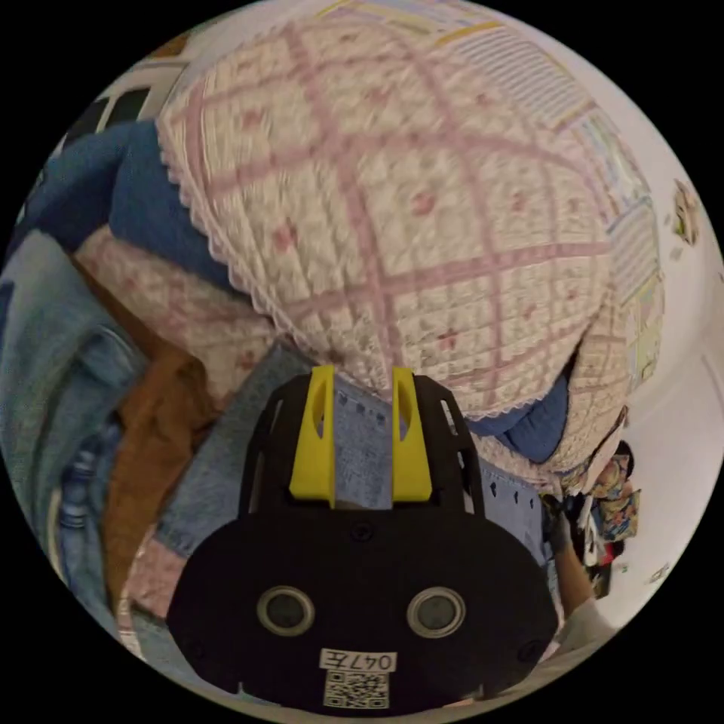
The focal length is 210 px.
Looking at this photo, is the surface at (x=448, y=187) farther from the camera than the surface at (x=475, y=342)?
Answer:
No
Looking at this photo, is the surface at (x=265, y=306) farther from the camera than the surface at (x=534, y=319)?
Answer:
No
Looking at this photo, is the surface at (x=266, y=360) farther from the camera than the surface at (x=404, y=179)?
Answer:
Yes
